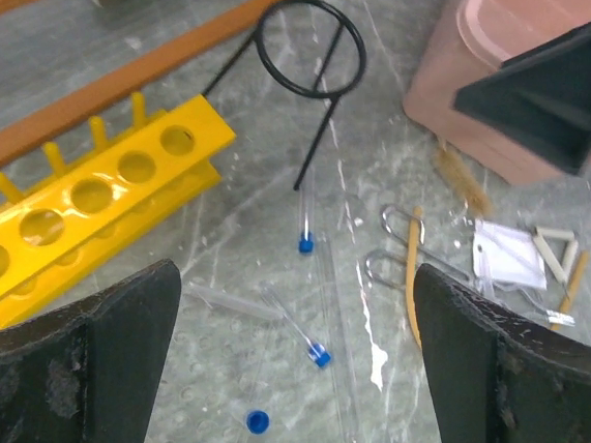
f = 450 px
What's the camera depth reading for point (139, 382), in centimetres?

approximately 12 cm

What's the camera depth reading for point (295, 256), in centimetres?

approximately 40 cm

What's the camera depth reading for point (367, 142), in centimetres?

approximately 45 cm

What's the camera depth reading for point (105, 39), in centimetres?

approximately 39 cm

What's the camera depth reading for point (532, 113), in centimetres?

approximately 22 cm

What's the camera depth reading for point (265, 402), in centimetres?

approximately 36 cm

